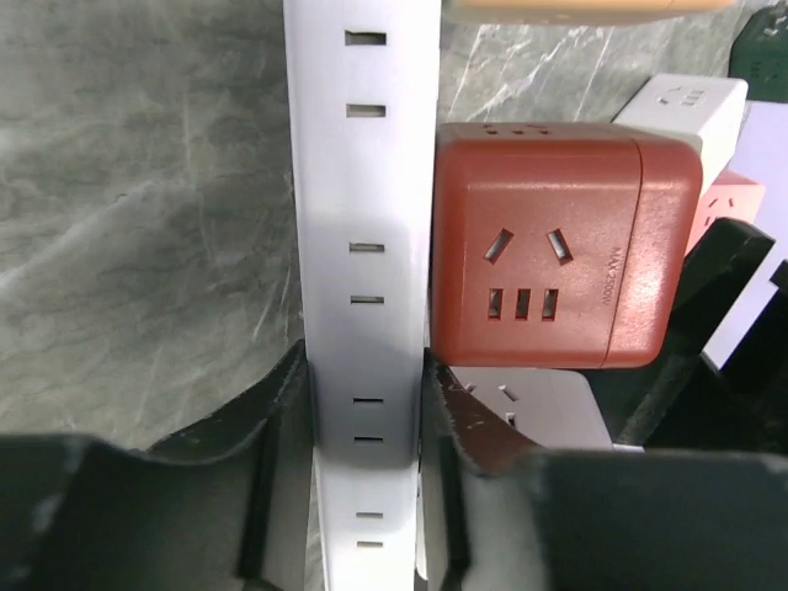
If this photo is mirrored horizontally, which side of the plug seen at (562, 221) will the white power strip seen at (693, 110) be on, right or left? left
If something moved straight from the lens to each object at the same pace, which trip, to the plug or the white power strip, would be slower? the white power strip
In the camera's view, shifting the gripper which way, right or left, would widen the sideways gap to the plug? left
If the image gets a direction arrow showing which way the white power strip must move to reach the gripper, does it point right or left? left
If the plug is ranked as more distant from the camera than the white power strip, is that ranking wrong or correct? wrong
